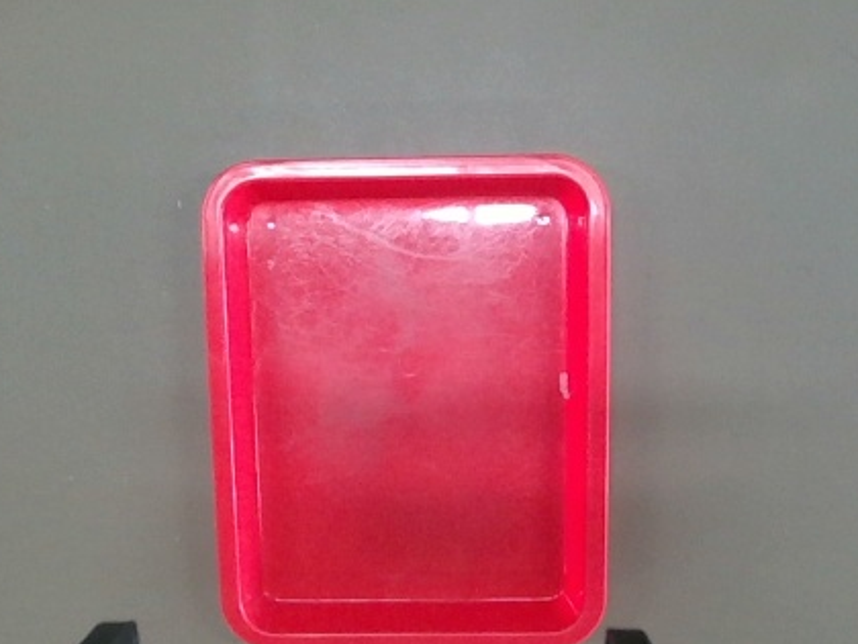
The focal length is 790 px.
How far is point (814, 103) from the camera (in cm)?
52.4
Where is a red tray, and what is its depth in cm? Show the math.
Pixel: (411, 307)
Edges: (213, 403), (605, 403)
Size in the image = 605 - 213 = 392 px
Actual size ≈ 26.1 cm
Depth = focal length × actual size / size in the image = 790 × 26.1 / 392 = 52.6 cm
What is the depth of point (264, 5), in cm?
52.6
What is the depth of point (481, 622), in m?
0.551
